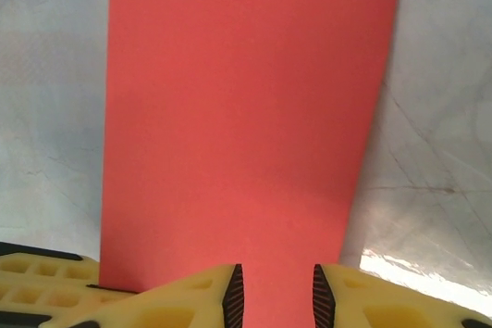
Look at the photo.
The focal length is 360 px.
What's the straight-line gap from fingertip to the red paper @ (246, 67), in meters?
0.069

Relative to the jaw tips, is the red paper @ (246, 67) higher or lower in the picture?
higher

